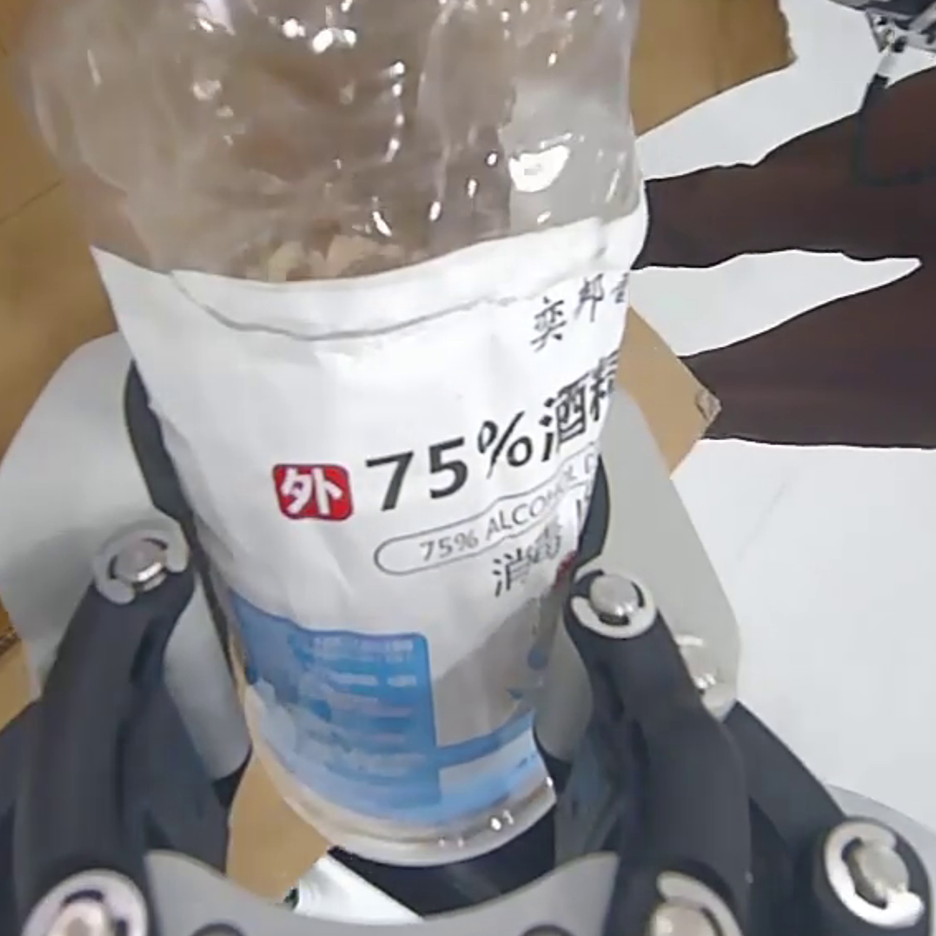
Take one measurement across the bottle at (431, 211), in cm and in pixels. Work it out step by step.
Physical size ≈ 5.3 cm
Edges: (93, 211), (645, 211)
Size in pixels = 645 − 93 = 552 px
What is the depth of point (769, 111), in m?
1.678
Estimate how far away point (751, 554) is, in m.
1.798
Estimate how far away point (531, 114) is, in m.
0.067
